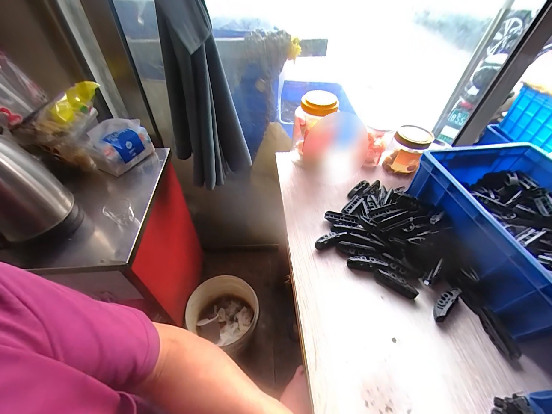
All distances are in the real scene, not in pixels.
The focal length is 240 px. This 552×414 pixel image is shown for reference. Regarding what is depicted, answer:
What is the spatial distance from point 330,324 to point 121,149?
2.234 feet

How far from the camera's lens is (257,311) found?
0.89 m

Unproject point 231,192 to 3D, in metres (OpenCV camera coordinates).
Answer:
(-0.229, -0.074, 1.240)

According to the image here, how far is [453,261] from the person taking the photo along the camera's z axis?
41.4 centimetres

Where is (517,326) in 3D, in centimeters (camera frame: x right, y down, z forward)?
(35.7, 17.7, 35.5)

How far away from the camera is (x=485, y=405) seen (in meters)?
0.32

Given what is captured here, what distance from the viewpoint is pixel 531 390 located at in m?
0.32

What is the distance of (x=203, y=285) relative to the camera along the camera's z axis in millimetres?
961

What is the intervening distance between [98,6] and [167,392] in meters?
0.78

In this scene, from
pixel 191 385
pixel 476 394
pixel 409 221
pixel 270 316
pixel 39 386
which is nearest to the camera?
pixel 39 386

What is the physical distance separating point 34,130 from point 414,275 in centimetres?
91.3

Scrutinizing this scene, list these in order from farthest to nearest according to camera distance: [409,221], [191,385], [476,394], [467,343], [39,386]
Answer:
[409,221]
[467,343]
[476,394]
[191,385]
[39,386]

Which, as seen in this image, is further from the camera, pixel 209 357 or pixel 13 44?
pixel 13 44

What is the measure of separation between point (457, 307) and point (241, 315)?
82.6cm

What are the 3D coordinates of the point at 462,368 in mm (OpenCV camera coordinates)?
(267, 232, 344)

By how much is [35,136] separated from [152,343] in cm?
62.6

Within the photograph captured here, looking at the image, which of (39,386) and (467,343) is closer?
(39,386)

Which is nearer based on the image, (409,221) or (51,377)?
(51,377)

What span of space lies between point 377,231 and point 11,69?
0.90 m

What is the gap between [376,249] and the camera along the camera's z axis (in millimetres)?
450

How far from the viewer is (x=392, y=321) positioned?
38.4 cm

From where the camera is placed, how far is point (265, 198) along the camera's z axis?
119.2 centimetres

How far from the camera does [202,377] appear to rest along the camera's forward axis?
0.29 metres
